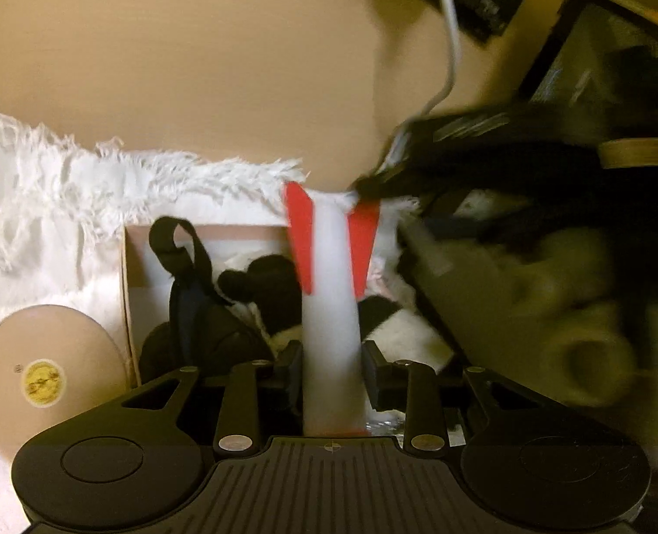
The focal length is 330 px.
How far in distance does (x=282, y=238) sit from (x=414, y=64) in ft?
0.686

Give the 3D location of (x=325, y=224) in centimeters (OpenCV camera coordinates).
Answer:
(-0.2, -2.2, 17.2)

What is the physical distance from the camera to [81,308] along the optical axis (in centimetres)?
18.7

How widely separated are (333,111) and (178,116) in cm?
13.6

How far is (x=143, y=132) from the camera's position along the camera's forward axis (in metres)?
0.206

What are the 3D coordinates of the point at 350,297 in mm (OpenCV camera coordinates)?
(10, 14, 151)

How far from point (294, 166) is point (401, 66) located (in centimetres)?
14.1

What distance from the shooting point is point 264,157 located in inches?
10.89

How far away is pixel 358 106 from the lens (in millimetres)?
279

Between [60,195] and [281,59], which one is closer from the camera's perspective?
[60,195]

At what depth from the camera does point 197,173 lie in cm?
24.4

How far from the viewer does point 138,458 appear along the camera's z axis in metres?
0.049

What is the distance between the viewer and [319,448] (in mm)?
60

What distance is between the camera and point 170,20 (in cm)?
15.9

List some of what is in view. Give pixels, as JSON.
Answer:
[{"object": "yellow round sticker", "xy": [45, 382]}]

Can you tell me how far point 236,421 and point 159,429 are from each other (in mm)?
19

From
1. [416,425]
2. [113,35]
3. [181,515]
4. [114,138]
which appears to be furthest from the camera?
[114,138]

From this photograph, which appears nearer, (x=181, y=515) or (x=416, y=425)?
(x=181, y=515)
